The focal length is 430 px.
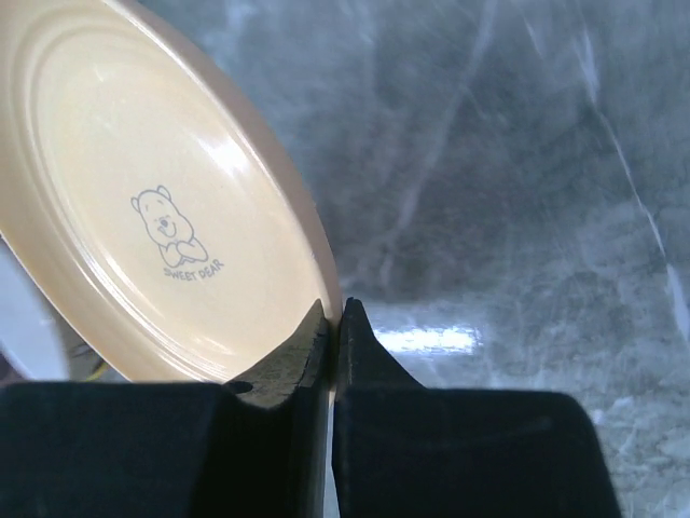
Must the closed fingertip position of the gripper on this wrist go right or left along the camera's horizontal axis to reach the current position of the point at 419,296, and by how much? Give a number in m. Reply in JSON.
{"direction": "right", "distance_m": 0.044}

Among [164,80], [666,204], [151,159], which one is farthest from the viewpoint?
[666,204]

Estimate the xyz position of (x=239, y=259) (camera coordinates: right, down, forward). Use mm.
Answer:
(-44, 1, 166)

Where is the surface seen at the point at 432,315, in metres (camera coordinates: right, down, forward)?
(0.046, 0.034, 0.246)

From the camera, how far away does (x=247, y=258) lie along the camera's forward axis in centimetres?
16.3

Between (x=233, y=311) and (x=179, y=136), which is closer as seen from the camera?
(x=179, y=136)

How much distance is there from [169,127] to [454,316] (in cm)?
17.1

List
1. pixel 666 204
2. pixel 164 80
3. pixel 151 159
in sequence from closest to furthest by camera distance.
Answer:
pixel 164 80 < pixel 151 159 < pixel 666 204

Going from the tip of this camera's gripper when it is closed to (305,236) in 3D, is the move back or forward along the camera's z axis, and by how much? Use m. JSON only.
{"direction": "back", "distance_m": 0.040}

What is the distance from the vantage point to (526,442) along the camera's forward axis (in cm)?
3.1

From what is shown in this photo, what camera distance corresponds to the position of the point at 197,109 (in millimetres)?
134

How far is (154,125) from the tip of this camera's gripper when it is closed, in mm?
92

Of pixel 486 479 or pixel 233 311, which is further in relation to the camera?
pixel 233 311

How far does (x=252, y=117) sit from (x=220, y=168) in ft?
0.144

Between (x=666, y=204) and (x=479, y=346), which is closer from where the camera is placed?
(x=666, y=204)

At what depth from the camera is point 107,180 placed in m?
0.180

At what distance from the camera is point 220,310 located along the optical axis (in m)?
0.188

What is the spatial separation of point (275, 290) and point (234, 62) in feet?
0.652

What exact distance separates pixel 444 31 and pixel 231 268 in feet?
0.520

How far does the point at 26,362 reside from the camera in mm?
293

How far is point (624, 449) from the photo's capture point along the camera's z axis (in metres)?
0.206

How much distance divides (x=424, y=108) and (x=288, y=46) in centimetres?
10.0

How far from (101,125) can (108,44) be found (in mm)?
38

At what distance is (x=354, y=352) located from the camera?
0.094 m

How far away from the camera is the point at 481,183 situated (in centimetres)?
21.8

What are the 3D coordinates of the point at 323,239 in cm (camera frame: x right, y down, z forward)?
(-0.8, -0.5, 11.8)

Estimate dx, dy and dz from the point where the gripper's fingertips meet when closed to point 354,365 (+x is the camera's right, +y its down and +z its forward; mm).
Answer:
(6, 4, -63)
